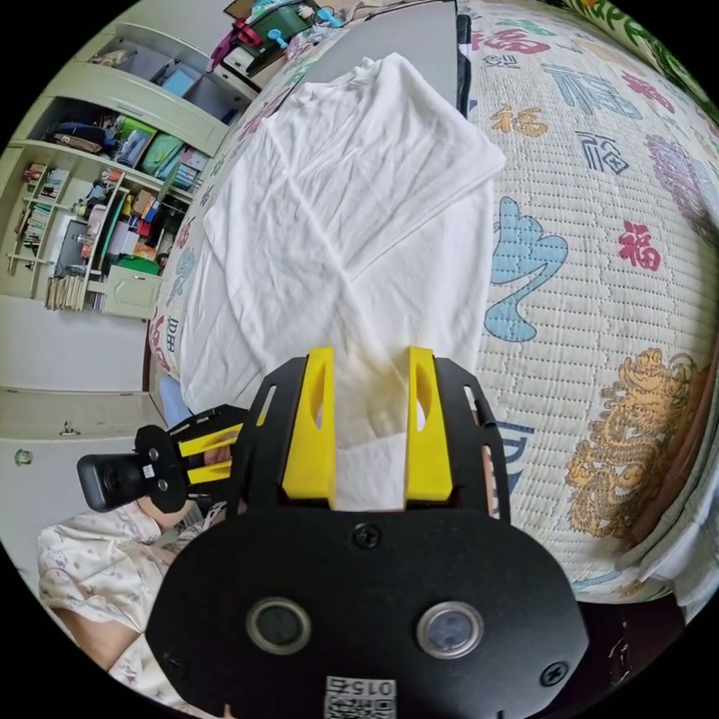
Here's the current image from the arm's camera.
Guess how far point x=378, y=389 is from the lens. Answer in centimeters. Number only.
30
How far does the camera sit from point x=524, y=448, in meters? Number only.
0.23
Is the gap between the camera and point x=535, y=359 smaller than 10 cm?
No.
